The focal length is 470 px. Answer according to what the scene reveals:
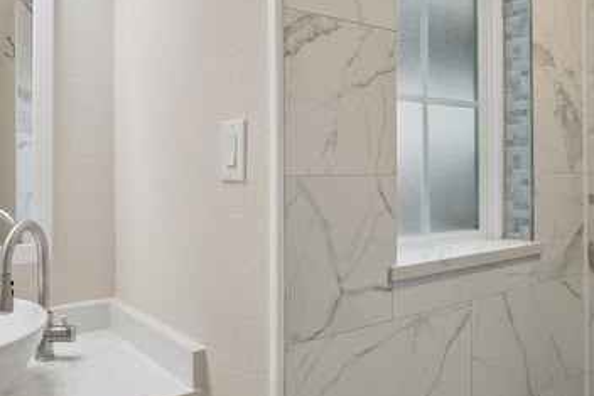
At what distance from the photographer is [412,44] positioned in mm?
1346

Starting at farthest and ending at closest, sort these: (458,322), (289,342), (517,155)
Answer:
(517,155) → (458,322) → (289,342)

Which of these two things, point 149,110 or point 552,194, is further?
point 552,194

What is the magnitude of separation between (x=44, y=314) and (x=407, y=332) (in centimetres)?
80

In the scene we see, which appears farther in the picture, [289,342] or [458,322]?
[458,322]

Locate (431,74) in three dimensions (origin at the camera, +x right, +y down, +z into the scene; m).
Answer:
(0.36, -0.35, 1.41)

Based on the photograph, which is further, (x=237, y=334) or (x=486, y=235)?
(x=486, y=235)

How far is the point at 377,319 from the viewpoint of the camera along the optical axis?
3.40 ft

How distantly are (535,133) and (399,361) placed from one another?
81 centimetres

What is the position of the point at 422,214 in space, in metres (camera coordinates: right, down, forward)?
(0.33, 0.04, 1.39)

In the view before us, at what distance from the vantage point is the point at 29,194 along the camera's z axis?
4.18 feet

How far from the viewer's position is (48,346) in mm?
1150

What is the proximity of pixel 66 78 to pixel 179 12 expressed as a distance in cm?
48

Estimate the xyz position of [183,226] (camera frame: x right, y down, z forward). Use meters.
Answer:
(-0.28, 0.07, 1.13)

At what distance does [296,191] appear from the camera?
0.87m

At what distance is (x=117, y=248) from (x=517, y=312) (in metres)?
1.15

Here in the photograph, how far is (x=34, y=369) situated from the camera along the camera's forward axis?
1097mm

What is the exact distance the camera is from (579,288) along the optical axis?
167 centimetres

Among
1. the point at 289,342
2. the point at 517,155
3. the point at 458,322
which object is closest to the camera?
the point at 289,342

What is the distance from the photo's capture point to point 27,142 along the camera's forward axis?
1256 mm

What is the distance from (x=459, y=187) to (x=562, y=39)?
552mm

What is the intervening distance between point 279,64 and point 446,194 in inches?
31.7

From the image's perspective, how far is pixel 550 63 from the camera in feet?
5.04
